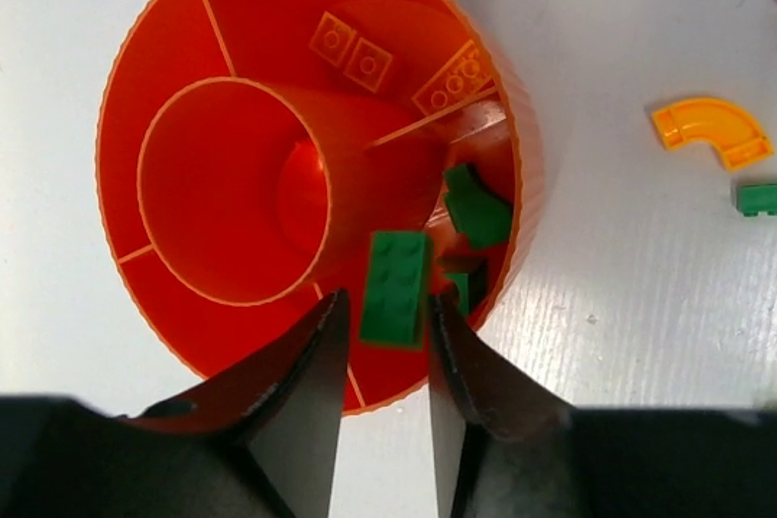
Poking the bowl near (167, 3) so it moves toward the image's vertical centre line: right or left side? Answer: left
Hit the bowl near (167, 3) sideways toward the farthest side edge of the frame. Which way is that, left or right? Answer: right
